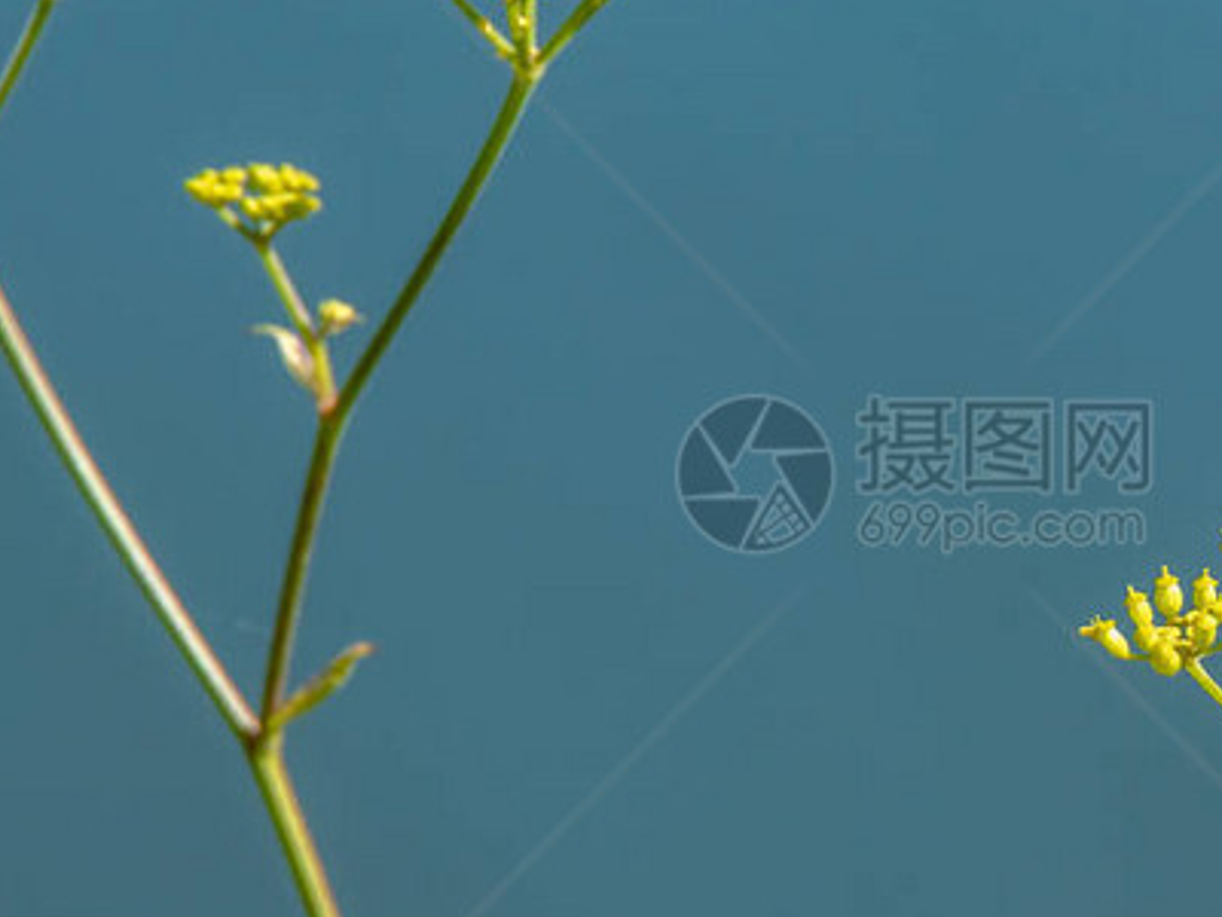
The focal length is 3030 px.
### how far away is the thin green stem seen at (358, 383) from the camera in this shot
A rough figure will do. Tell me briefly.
Looks like 17cm.

